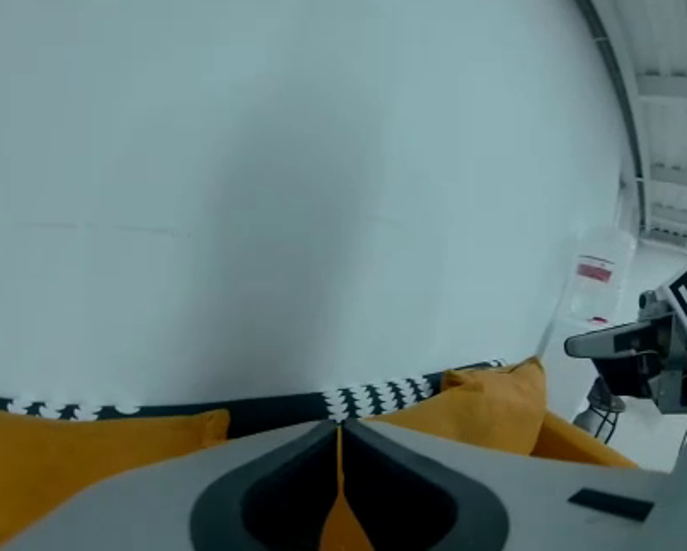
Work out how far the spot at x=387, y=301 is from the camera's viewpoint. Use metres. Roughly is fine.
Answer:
0.55 m
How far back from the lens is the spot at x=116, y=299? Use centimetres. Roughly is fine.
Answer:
31 cm
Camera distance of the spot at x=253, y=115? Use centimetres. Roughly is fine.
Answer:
35 cm
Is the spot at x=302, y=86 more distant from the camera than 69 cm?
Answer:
no
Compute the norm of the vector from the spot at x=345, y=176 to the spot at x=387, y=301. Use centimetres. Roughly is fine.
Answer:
27 cm
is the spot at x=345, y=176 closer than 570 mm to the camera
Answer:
yes
